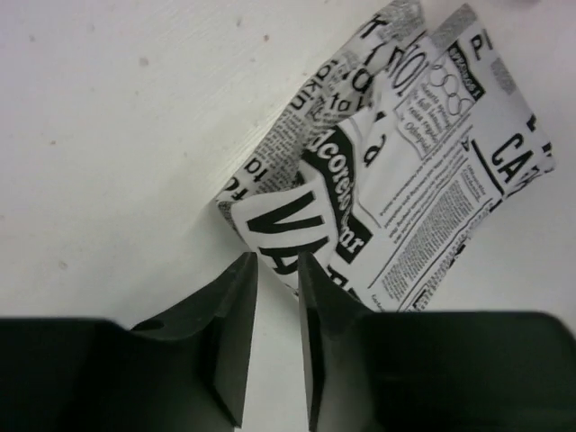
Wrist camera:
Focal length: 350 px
What is the depth value of the spot at pixel 255,354? Tell me briefly.
0.320 m from the camera.

What is the depth value of the spot at pixel 256,66? Tell me briefly.
0.308 m from the camera.

What is the depth value of the spot at pixel 442,150? Tell me briefly.
0.309 m from the camera.

What is the depth value of the spot at pixel 166,211? Tell me briefly.
0.297 m from the camera.

